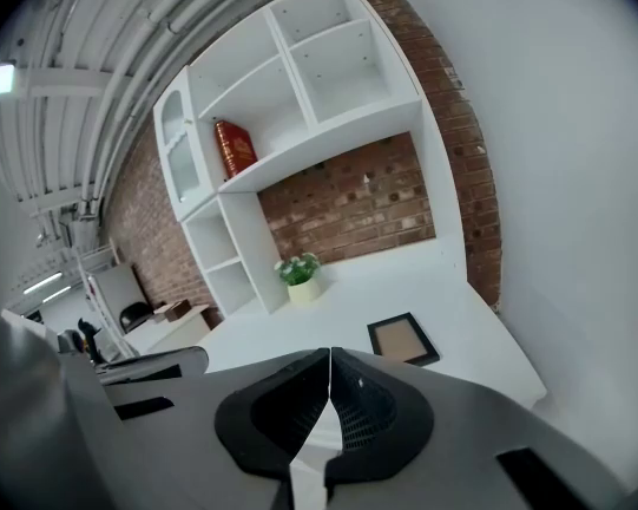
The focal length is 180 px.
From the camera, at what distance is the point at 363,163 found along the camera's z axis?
0.684 m

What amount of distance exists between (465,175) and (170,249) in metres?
2.046

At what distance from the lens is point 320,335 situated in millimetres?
452

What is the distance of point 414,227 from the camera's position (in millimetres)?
691

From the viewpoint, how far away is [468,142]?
1.681 feet

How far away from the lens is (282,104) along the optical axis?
2.097 feet

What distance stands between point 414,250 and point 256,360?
0.663m

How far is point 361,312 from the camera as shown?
0.488m

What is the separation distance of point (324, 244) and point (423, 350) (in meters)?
0.641

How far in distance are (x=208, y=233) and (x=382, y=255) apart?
2.682 feet

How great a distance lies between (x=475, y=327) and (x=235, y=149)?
926 millimetres

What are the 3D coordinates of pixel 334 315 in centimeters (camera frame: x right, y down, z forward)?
(4.6, 18.6, 52.1)

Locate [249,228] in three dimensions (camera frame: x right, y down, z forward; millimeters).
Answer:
(-284, -109, 702)

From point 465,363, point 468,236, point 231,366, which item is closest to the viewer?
point 465,363

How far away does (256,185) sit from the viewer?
0.702 meters

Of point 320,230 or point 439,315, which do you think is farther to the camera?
point 320,230

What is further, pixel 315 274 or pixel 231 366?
pixel 315 274

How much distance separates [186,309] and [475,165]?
2.044m

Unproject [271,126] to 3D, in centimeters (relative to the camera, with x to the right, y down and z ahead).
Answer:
(-21.4, -56.8, 69.2)

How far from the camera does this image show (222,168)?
0.620 metres

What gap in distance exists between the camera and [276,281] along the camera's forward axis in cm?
77.6

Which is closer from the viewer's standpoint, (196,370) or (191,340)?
(196,370)

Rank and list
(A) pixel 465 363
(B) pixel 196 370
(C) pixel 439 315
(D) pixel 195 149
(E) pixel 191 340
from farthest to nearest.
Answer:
(E) pixel 191 340
(D) pixel 195 149
(C) pixel 439 315
(A) pixel 465 363
(B) pixel 196 370
